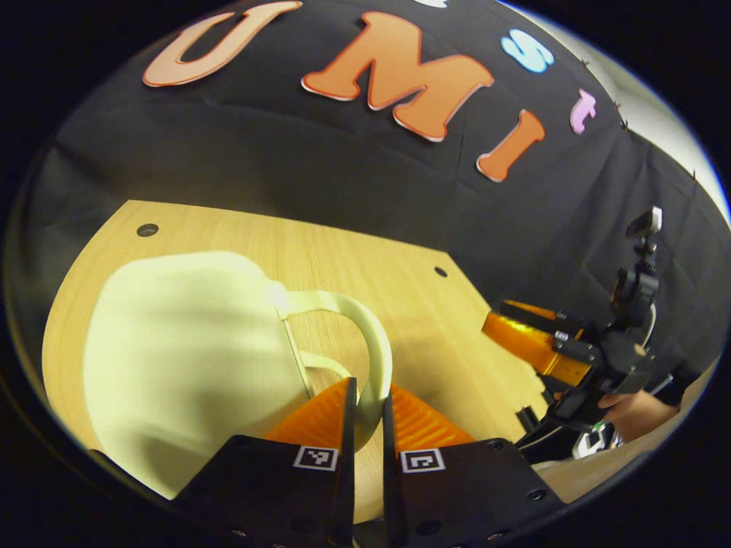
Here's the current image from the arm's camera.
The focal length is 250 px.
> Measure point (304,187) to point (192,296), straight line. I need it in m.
0.570 m.
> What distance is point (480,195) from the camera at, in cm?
76.1 cm.
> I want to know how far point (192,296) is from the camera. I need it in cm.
15.0 cm.
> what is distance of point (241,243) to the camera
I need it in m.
0.607 m.
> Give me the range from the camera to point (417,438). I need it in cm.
7.9 cm.
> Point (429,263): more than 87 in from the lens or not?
No.
